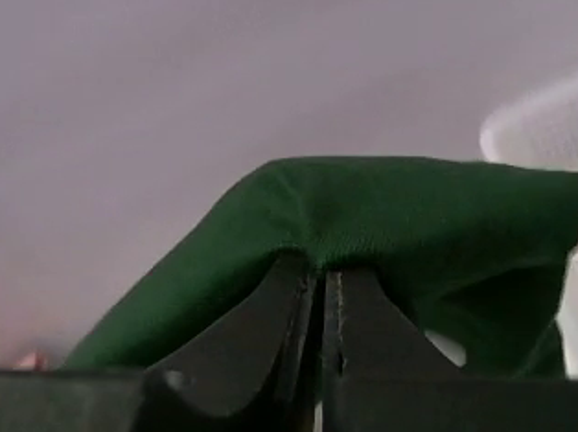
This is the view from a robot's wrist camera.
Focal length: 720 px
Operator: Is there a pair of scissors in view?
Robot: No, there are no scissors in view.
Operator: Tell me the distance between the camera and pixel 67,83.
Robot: 700 mm
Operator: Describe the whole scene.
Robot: A dark gripper at the bottom of the view is pinching a piece of dark green fabric, which drapes out to both sides. Behind it is a plain, blurry greyish-lilac surface. A whitish object with a rounded corner is partly visible at the right edge.
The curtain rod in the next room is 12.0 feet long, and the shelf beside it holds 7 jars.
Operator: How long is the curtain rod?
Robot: 12.0 feet
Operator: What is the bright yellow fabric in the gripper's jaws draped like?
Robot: The fabric is dark green, not yellow.
